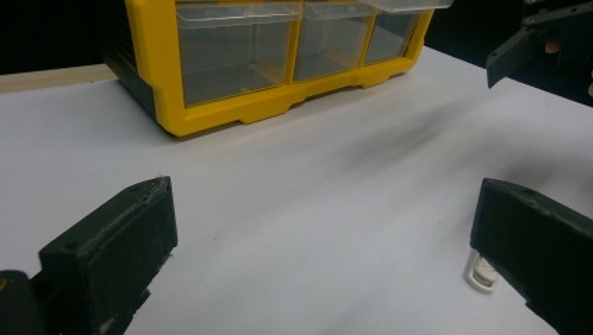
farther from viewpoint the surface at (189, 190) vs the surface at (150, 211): the surface at (189, 190)
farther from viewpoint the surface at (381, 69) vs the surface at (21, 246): the surface at (381, 69)
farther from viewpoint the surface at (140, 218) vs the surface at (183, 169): the surface at (183, 169)
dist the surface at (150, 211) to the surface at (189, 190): 15.9 cm
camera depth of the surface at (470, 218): 24.0 cm
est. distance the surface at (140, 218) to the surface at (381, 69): 40.1 cm
